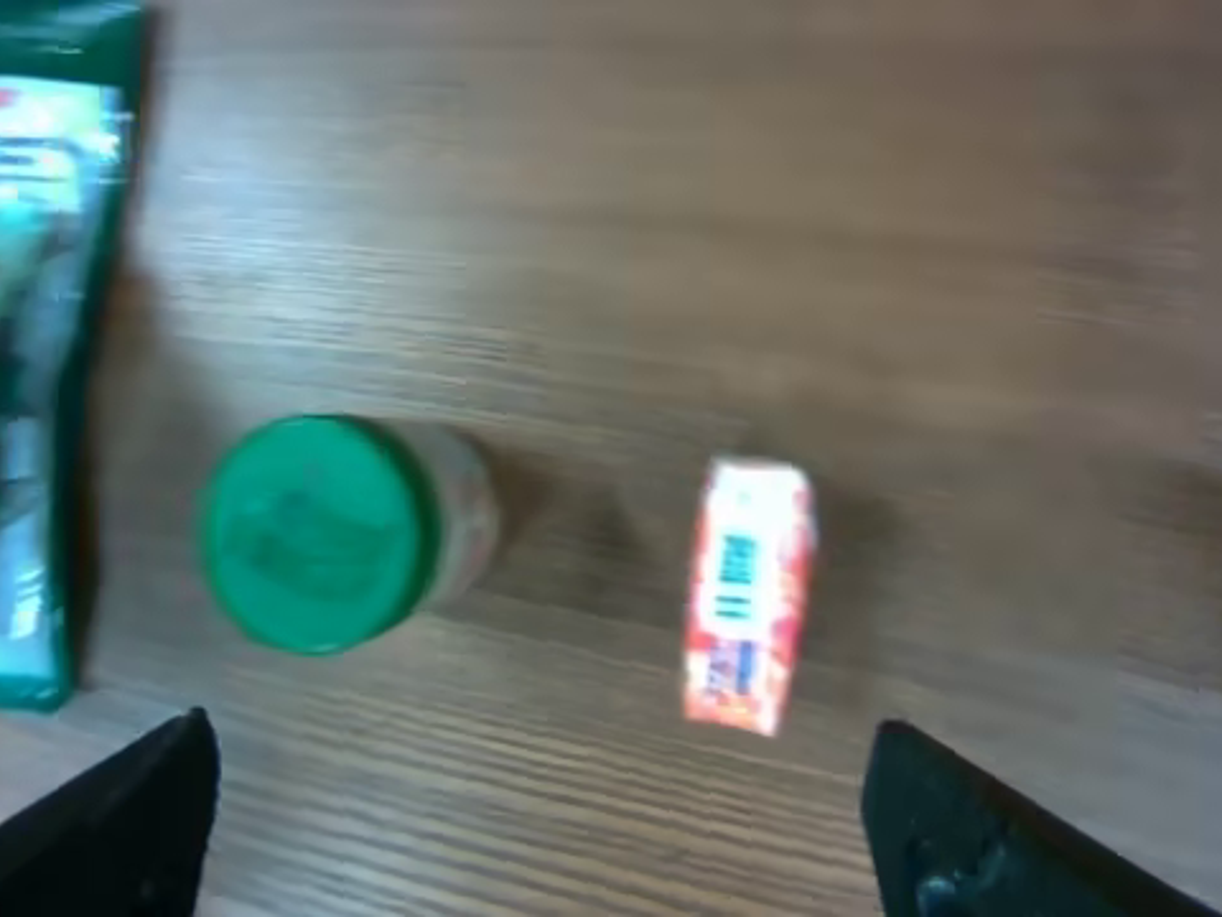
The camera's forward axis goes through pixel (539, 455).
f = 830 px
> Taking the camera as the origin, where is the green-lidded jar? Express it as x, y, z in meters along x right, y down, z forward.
-0.057, 0.020, 0.221
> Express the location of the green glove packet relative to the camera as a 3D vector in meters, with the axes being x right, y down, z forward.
-0.194, -0.059, 0.320
